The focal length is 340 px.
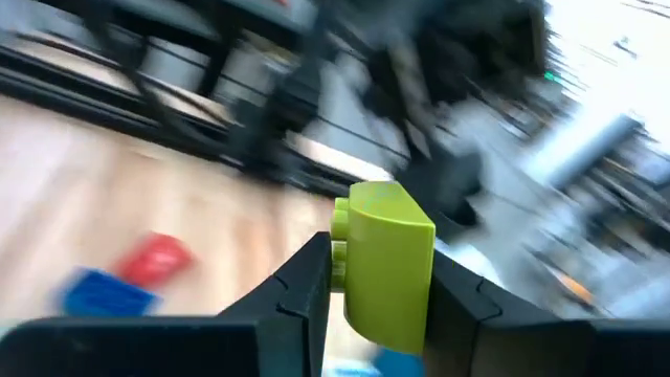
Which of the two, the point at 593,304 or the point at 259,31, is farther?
the point at 593,304

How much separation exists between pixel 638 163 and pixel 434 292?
394.2 cm

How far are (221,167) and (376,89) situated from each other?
345 mm

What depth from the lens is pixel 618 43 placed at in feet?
10.470

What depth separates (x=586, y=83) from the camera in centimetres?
338.5

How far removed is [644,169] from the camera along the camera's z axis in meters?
2.947

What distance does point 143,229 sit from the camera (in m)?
0.363

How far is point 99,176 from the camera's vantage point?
38.2cm

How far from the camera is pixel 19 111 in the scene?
15.23 inches

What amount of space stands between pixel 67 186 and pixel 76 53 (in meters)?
0.272

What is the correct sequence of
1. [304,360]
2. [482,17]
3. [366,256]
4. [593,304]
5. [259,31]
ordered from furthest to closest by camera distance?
[593,304], [259,31], [482,17], [366,256], [304,360]

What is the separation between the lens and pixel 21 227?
0.299 meters

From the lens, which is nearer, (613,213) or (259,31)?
(259,31)

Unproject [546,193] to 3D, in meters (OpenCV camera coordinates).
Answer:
(2.256, 0.031, 3.618)

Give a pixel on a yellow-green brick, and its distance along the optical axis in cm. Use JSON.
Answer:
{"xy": [386, 266], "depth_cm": 8.2}

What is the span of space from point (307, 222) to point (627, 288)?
3595mm

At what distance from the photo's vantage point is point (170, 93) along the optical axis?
1.850ft

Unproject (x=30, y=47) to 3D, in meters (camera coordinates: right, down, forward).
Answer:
(-0.410, -0.192, 0.457)
